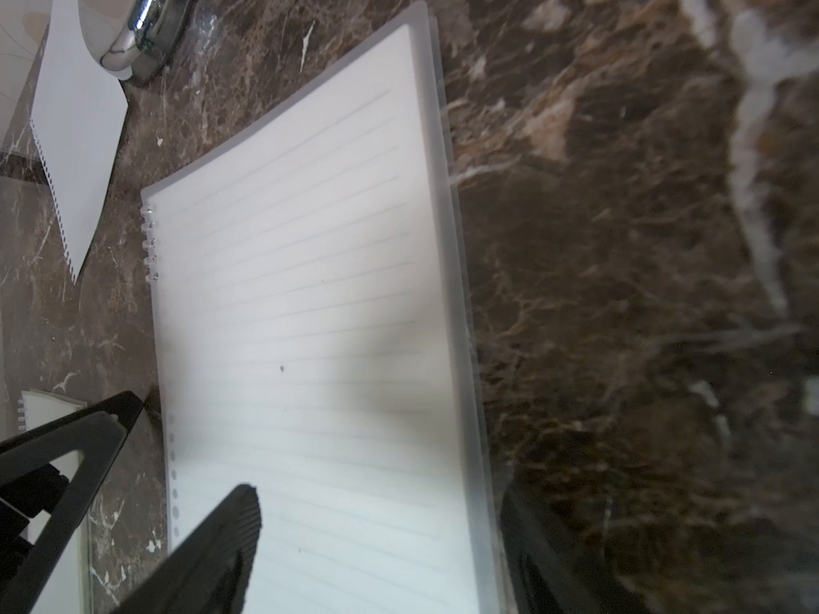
L/R offset from the gripper to the top page at (x=306, y=291): Left 1.3 inches.
wrist image vertical delta from the tool axis to the top page at (x=306, y=291): Up 1.1 inches.
the top page at (x=306, y=291) depth: 5.7 inches.
